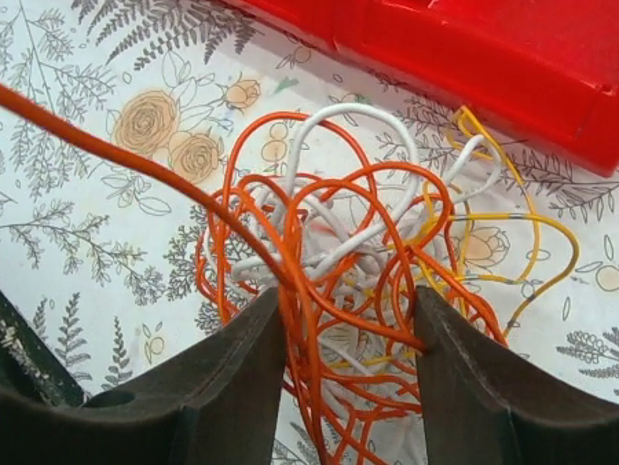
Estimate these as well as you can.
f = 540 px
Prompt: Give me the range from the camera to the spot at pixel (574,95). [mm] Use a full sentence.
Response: Along the camera's viewing axis, the spot at pixel (574,95) is 164 mm out.

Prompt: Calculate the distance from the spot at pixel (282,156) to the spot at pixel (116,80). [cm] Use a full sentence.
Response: Between the spot at pixel (282,156) and the spot at pixel (116,80), the distance is 12 cm.

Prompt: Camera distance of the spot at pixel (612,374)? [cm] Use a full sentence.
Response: Measured from the camera, the spot at pixel (612,374) is 17 cm away.

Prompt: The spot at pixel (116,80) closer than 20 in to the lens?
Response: yes

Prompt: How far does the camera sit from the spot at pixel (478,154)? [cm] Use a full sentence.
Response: Looking through the camera, the spot at pixel (478,154) is about 21 cm away.

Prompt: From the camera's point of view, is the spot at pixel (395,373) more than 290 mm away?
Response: no

